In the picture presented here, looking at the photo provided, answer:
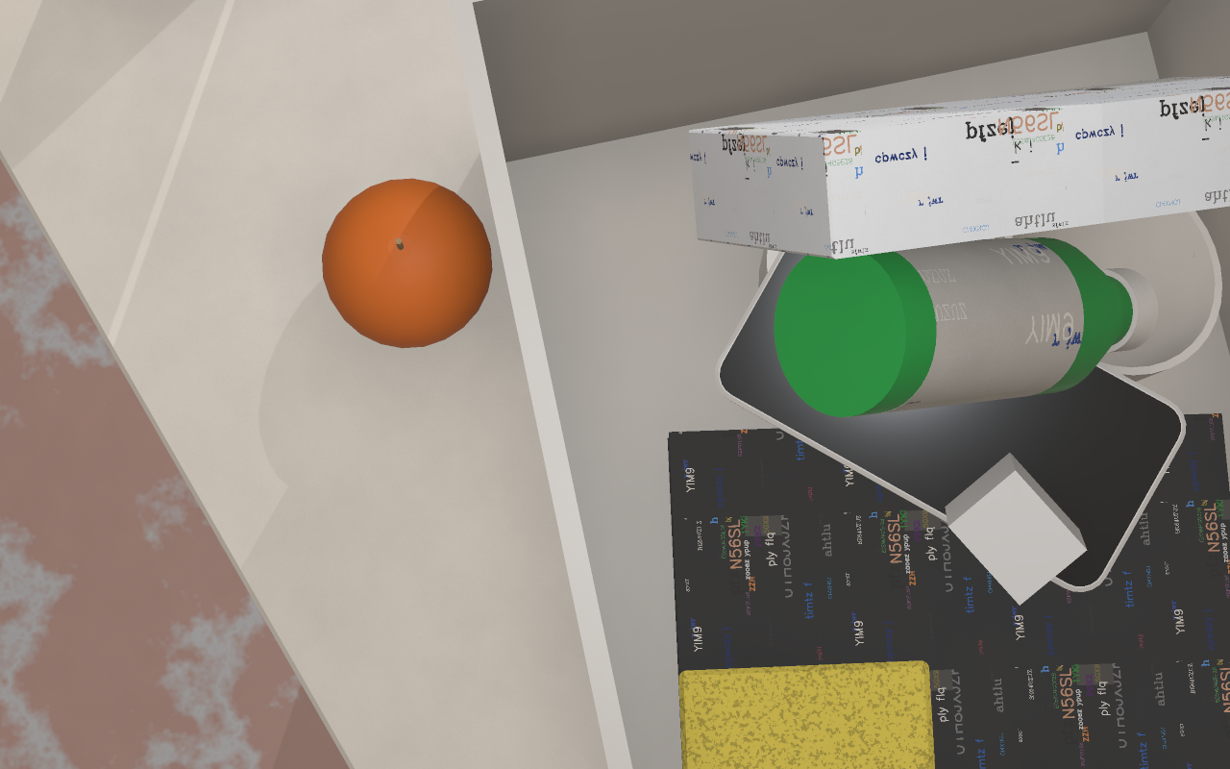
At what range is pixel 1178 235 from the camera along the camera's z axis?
86.2cm

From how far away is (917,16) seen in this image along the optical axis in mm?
890

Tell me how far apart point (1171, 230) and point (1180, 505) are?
12.6cm

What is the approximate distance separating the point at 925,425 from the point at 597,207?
21.8 cm

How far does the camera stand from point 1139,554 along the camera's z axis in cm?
92.1

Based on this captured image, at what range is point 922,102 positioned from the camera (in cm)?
98.2

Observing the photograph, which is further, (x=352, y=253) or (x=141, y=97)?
(x=141, y=97)

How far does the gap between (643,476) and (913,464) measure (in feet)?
0.562

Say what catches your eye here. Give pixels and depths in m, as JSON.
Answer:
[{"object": "bottle", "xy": [953, 324], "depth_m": 0.714}, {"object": "box", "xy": [964, 168], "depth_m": 0.690}]

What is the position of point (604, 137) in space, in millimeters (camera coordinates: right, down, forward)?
(-4, -105, 971)

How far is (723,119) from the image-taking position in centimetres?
98.0

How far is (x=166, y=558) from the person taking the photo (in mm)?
1867

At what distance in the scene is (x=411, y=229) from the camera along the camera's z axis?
91.0cm

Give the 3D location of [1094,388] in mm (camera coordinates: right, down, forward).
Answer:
(170, 2, 809)

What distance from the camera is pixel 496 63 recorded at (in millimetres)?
835

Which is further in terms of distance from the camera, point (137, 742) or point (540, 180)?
point (137, 742)

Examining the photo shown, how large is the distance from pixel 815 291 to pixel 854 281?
0.054ft

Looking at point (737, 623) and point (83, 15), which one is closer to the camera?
point (737, 623)
